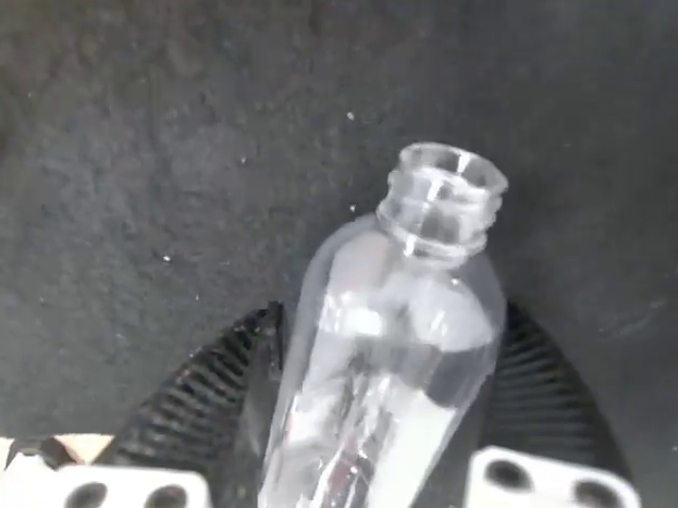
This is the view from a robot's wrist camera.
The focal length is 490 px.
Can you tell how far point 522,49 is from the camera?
9.3 centimeters
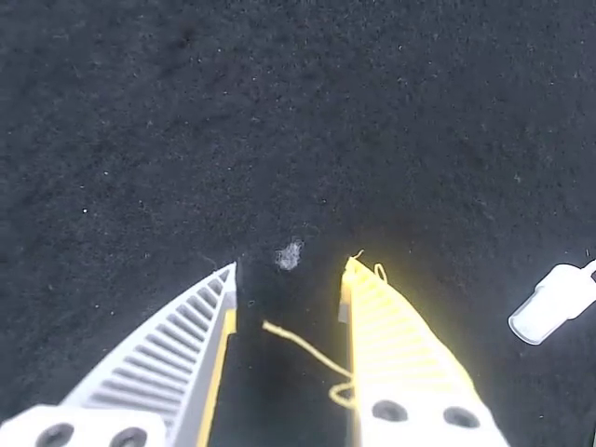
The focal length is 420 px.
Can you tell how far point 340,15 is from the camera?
18.4 centimeters
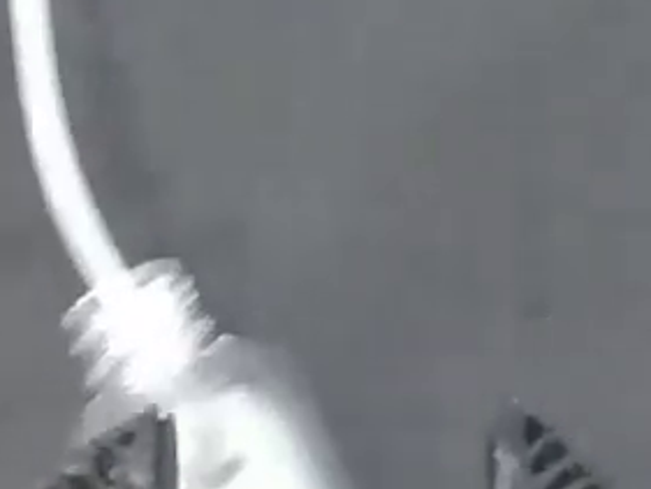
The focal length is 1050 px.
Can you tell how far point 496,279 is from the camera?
20.7 centimeters
